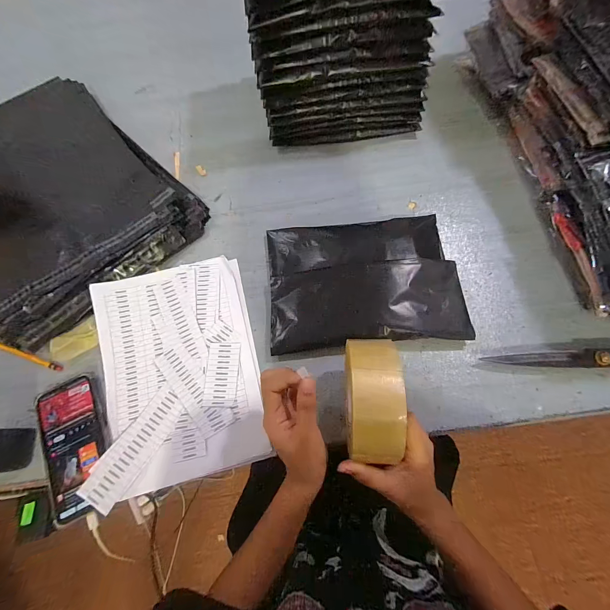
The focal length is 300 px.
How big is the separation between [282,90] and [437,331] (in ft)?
1.47

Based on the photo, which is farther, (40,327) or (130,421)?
(40,327)

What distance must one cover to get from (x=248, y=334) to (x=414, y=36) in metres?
0.50

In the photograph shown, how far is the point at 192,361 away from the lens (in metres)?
0.43

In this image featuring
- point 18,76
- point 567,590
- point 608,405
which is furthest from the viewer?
point 18,76

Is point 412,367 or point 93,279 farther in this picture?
point 93,279

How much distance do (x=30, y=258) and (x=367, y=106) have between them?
2.036 ft

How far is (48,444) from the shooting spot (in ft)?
1.29

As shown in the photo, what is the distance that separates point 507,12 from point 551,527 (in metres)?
1.32

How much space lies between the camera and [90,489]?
0.36 m

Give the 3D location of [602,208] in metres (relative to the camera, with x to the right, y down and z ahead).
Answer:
(0.361, -0.117, 0.359)

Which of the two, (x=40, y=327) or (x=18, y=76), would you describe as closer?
(x=40, y=327)

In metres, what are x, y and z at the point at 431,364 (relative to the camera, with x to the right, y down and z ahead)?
(0.176, 0.082, 0.409)

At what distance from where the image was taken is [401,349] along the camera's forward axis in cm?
41.6

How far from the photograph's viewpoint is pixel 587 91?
1.284 feet

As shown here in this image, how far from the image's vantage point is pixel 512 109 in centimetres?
51.9

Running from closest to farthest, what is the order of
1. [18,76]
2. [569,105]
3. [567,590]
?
[569,105] → [567,590] → [18,76]

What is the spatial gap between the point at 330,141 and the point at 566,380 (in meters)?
0.53

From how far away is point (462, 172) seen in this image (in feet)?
1.72

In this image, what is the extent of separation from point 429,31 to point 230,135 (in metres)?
0.37

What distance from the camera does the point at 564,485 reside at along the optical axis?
0.95 metres

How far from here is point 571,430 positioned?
0.96m

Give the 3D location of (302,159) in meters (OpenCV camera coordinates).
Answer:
(-0.005, -0.270, 0.548)
